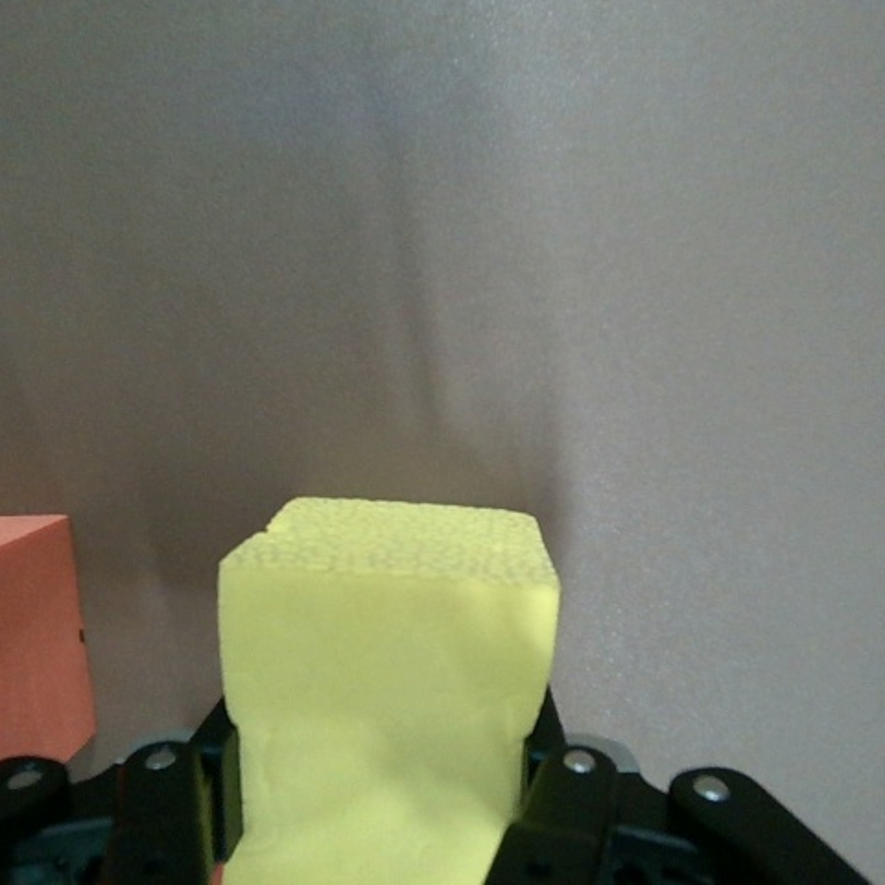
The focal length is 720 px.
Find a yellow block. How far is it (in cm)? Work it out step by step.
Location: (389, 627)
Edges: (225, 691), (544, 691)
Apparent size = 544 - 225 = 319 px
Physical size ≈ 5.4 cm
Distance = focal length × physical size / apparent size = 720 × 5.4 / 319 = 12.2 cm
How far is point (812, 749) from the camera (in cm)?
18.5
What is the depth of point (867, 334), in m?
0.170
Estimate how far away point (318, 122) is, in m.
0.164
